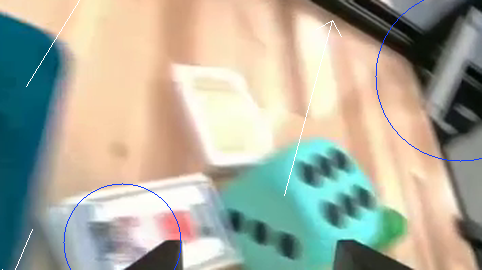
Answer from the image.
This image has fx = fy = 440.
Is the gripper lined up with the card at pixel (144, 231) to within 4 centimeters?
No.
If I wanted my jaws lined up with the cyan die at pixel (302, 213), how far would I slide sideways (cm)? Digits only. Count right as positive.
+3.4
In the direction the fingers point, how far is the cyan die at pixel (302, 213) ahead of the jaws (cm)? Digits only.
14.1
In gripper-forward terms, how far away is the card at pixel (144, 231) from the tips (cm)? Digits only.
14.1
